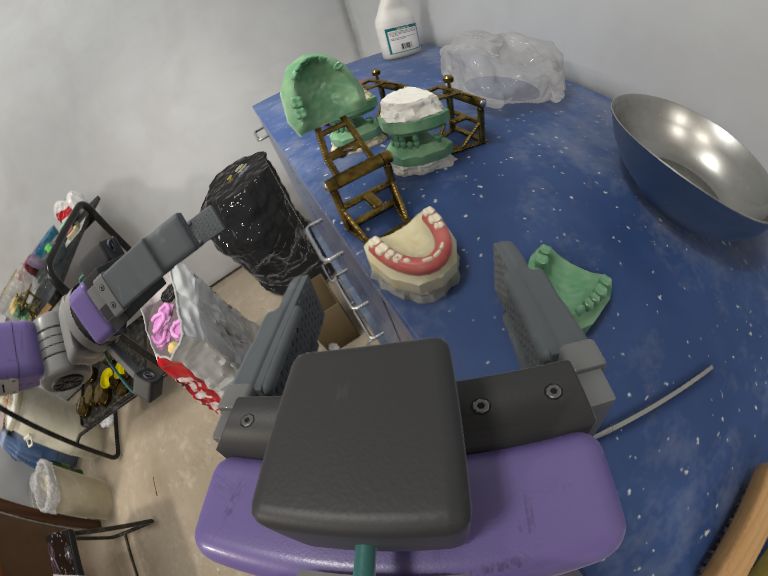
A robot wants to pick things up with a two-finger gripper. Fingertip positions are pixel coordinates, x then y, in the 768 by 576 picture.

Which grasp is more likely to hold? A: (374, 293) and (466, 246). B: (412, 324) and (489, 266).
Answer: A

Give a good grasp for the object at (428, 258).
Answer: [[357, 276], [471, 252]]

